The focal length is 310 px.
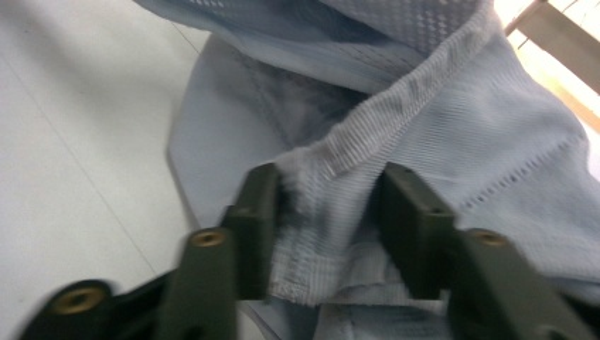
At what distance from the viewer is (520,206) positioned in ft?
0.30

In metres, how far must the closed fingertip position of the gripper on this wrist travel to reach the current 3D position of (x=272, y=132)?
0.06

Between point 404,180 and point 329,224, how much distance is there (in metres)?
0.03

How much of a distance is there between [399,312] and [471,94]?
0.07 m

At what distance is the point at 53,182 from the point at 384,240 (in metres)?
0.14

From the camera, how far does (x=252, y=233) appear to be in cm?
7.3

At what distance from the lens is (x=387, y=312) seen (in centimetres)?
10.2

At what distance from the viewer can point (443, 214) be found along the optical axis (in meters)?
0.07

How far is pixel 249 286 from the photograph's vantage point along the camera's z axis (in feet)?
0.24

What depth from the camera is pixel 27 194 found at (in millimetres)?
132

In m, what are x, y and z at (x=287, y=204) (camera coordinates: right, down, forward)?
(-0.003, 0.011, 0.094)

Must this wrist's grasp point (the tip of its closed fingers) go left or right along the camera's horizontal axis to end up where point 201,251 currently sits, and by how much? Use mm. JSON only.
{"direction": "left", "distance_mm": 29}

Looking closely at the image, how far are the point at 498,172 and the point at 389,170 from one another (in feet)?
0.11

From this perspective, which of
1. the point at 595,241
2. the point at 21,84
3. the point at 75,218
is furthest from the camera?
the point at 21,84

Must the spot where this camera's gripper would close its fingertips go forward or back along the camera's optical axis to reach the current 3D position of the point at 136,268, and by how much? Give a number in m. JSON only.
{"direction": "forward", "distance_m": 0.019}

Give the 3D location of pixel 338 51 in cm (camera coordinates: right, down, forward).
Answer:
(1.5, -4.4, 11.6)

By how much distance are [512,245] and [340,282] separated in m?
0.05

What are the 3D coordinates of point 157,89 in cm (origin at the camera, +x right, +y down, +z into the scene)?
(-8.2, -4.6, 17.7)

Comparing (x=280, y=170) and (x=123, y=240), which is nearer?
(x=280, y=170)

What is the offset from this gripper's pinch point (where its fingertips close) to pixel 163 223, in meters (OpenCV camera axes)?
(-0.073, 0.019, 0.032)

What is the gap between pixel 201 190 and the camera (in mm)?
151

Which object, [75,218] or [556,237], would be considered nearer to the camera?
[556,237]

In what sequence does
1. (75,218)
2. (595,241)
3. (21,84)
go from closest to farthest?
(595,241), (75,218), (21,84)

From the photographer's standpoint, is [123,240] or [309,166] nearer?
[309,166]

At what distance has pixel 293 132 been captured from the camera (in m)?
0.16

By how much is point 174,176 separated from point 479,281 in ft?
0.46

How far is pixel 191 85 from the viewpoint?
0.18 metres
